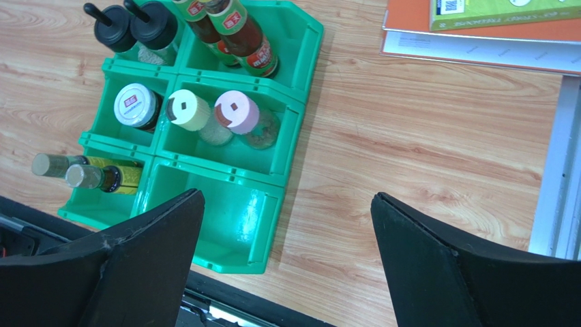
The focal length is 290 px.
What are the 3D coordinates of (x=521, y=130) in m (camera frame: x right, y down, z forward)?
(0.296, -0.039, 0.368)

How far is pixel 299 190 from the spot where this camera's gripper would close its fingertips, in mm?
282

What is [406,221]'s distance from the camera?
0.337 feet

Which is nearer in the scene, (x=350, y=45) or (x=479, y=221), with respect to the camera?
(x=479, y=221)

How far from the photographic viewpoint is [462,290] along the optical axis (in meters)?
0.070

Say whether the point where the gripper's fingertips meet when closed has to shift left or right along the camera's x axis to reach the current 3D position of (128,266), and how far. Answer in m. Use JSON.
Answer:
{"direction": "left", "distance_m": 0.044}

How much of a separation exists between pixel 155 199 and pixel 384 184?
32.0 centimetres

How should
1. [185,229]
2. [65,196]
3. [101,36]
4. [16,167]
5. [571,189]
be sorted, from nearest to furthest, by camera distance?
[185,229], [571,189], [101,36], [65,196], [16,167]

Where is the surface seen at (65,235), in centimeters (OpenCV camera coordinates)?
(-40.4, 13.6, 53.2)

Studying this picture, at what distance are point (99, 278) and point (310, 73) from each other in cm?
38.8

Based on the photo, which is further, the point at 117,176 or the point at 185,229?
the point at 117,176

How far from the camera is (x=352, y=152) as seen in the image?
1.372 feet

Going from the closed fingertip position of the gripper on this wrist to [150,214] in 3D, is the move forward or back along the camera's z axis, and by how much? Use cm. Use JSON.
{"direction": "back", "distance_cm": 4.3}

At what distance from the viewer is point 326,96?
44.0cm

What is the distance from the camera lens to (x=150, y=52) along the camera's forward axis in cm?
44.4

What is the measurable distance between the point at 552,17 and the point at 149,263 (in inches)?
17.05

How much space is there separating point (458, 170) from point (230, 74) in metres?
0.326

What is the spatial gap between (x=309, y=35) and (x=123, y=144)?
1.017 ft

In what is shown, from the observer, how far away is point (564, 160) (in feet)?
1.185

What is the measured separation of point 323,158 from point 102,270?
0.372m

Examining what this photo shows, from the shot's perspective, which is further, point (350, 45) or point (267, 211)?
point (350, 45)

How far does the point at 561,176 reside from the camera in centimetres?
35.8

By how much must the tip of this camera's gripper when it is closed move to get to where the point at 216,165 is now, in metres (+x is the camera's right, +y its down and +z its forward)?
(-0.091, -0.012, 0.232)

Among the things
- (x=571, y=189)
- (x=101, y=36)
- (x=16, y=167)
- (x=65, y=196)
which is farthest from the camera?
(x=16, y=167)

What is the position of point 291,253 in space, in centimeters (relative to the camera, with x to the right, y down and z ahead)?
(0.6, 13.2, 42.0)

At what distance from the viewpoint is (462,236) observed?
3.42 inches

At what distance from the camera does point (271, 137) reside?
42.7 cm
